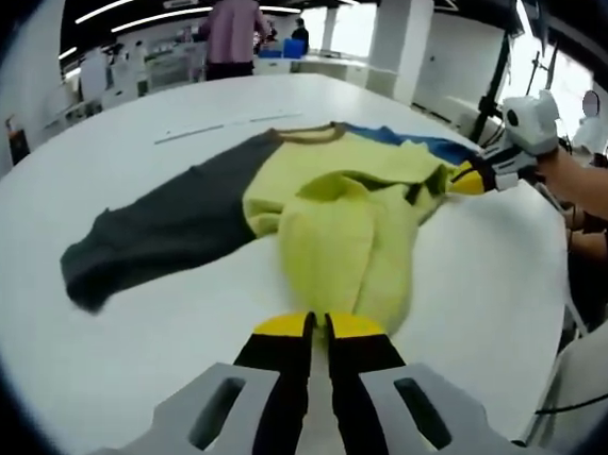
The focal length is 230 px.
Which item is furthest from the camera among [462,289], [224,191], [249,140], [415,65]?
[415,65]

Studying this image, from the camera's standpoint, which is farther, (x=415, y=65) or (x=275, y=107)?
(x=415, y=65)

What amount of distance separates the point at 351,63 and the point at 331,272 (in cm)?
334.1

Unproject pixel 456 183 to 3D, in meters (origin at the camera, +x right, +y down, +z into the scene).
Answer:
(0.190, -0.054, 0.234)

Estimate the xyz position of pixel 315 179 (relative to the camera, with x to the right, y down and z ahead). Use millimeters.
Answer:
(10, -42, 196)

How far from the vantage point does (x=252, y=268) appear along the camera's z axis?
0.540 feet

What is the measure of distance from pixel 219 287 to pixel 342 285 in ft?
0.279

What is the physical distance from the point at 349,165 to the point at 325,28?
6301 millimetres

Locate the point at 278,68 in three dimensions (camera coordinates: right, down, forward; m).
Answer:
(-0.292, -1.641, 1.922)

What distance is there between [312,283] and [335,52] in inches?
201.18

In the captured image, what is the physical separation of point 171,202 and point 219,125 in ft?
0.703

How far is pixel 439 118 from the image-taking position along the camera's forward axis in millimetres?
3659

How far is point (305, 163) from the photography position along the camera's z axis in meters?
0.270

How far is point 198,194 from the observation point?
215mm

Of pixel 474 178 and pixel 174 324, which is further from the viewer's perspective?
pixel 474 178

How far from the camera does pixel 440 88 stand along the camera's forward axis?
3325 mm

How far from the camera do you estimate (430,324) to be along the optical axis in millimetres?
137

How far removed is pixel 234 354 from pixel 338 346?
75mm

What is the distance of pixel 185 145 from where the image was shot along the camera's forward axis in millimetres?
298

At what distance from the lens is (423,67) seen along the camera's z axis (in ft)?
11.063

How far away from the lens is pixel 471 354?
11.6cm

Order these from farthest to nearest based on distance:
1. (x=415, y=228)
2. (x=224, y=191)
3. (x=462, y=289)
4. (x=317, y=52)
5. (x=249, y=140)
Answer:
(x=317, y=52)
(x=249, y=140)
(x=224, y=191)
(x=415, y=228)
(x=462, y=289)

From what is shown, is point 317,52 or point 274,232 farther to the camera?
point 317,52
